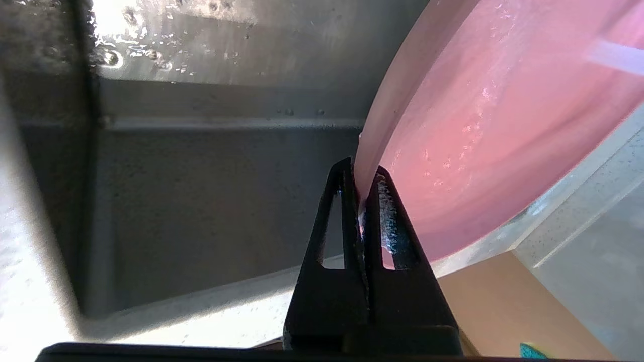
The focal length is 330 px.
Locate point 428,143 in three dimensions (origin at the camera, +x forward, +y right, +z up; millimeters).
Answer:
(155, 50, 20)

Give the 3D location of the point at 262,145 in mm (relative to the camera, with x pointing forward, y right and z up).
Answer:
(370, -69, 45)

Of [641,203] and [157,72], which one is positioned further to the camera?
[641,203]

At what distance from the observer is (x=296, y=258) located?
28.2 centimetres

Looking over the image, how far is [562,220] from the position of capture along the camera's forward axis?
53.5 cm

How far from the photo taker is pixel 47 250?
5.02 inches

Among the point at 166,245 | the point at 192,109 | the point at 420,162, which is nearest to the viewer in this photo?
the point at 420,162

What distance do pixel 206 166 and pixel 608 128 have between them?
31.2 cm

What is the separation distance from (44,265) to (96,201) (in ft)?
0.424

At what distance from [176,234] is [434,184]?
0.197 metres

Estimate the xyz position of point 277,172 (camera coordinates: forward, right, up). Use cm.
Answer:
(34.9, -4.9, 1.4)

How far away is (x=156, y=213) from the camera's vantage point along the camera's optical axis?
0.261 meters

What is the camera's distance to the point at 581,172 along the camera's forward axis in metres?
0.487

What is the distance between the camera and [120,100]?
0.925ft

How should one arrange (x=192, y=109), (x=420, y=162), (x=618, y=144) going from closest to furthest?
(x=420, y=162), (x=192, y=109), (x=618, y=144)

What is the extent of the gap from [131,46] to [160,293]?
195 millimetres

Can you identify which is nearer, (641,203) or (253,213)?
(253,213)

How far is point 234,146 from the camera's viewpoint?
0.353 metres

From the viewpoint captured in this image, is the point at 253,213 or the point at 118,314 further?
the point at 253,213

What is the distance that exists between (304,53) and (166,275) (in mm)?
254

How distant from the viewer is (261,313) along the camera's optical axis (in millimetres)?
257

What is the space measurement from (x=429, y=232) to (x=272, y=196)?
0.172 m

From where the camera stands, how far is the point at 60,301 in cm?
14.5
